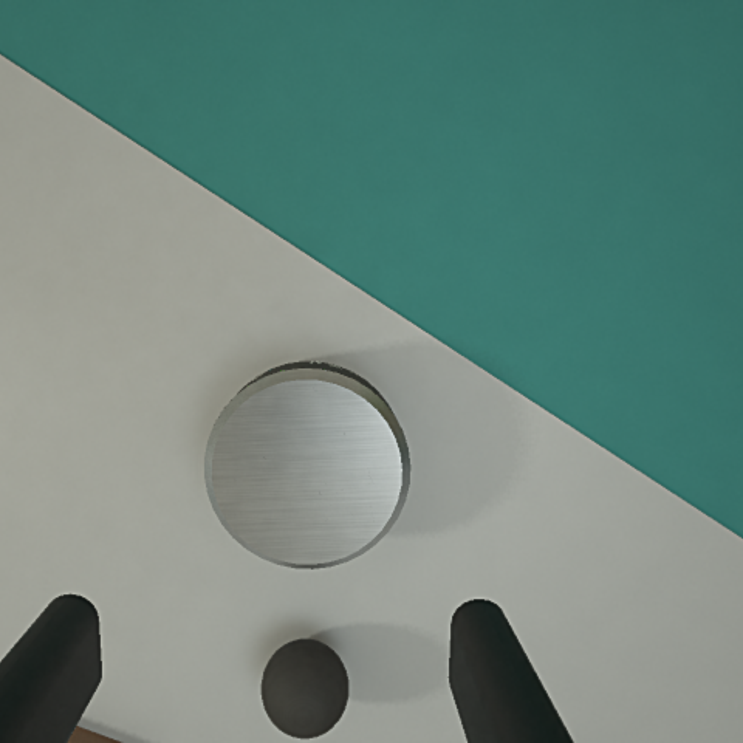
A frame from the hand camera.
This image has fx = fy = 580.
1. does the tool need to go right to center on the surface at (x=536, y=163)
yes
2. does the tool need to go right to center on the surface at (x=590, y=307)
yes
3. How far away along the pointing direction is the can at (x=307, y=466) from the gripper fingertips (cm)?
About 11.2 cm.
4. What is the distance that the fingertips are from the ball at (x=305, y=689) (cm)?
Approximately 14.2 cm.
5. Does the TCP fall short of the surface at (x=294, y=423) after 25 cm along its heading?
no
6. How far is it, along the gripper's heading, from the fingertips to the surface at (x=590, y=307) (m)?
0.148 m in the pointing direction.
